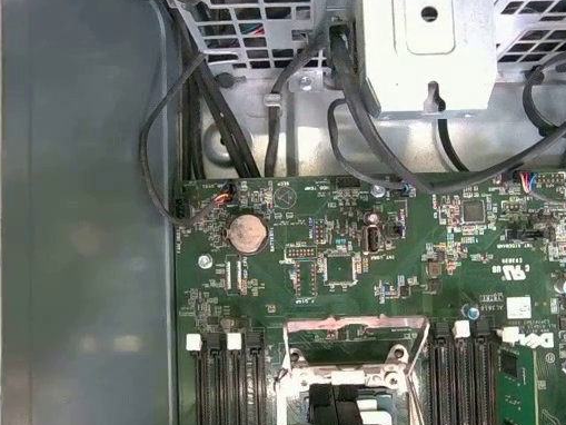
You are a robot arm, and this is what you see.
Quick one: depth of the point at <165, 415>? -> around 0.221 m
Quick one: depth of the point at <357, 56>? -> around 0.175 m
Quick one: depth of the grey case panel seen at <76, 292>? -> around 0.142 m
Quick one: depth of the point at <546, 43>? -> around 0.224 m
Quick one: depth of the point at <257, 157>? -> around 0.260 m
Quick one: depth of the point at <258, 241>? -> around 0.234 m
